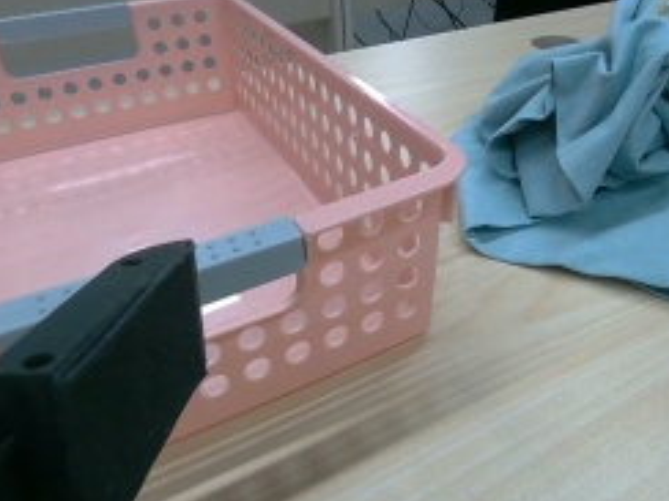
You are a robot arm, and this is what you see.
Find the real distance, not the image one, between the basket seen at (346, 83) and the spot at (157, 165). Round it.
17 centimeters
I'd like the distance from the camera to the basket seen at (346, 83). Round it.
26 centimeters
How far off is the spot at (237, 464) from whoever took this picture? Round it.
21 centimeters
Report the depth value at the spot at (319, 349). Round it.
22 centimeters
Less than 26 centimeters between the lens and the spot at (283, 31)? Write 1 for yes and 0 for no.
0
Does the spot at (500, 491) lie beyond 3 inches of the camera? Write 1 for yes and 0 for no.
1
